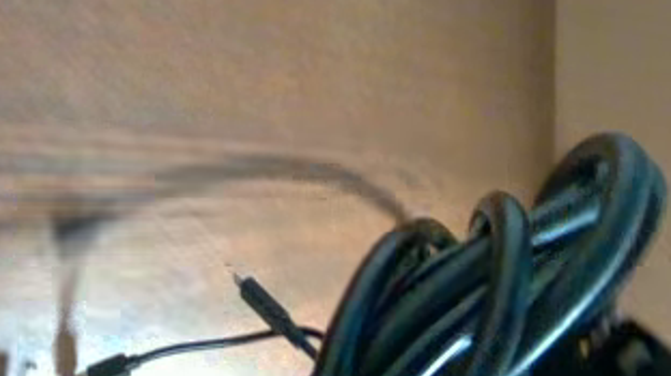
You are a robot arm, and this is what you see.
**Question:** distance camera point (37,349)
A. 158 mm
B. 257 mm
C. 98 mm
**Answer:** B

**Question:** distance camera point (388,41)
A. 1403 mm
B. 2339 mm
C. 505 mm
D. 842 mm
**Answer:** C

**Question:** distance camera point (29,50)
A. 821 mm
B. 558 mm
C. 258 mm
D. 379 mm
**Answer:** C

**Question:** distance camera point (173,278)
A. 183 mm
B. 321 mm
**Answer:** B

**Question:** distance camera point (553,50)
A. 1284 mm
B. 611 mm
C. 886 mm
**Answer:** C

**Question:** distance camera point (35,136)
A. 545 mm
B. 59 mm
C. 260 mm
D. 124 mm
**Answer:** C

